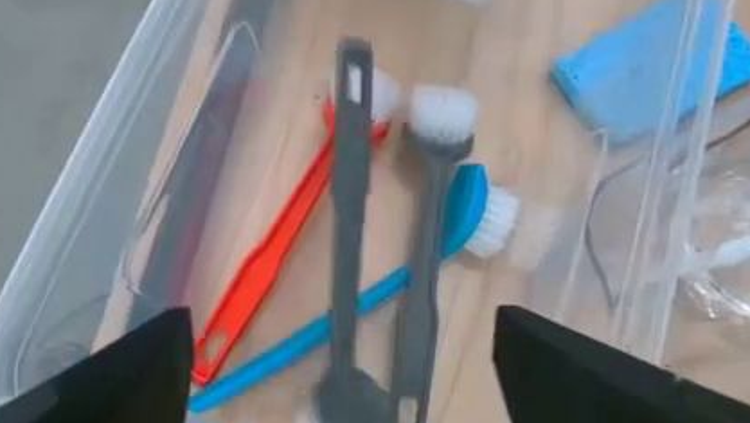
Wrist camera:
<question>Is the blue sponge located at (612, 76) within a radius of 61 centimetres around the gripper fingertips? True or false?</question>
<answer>true</answer>
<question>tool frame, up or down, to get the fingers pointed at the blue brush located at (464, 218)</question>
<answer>down</answer>
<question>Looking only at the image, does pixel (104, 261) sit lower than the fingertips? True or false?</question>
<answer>false</answer>
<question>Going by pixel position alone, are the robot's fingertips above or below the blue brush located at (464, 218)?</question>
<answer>below</answer>
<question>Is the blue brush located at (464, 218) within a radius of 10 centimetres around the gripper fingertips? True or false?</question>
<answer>false</answer>
